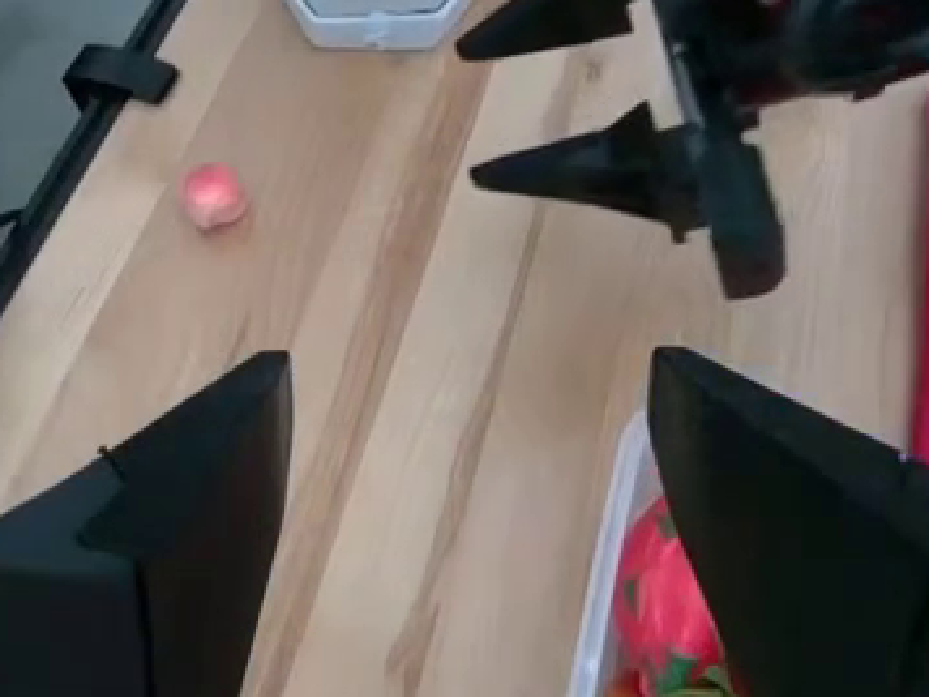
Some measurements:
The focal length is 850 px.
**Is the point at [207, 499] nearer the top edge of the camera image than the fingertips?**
no

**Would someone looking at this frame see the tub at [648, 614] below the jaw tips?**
yes

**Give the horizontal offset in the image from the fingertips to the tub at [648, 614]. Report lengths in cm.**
8cm right

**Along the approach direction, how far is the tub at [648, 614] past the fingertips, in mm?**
126mm

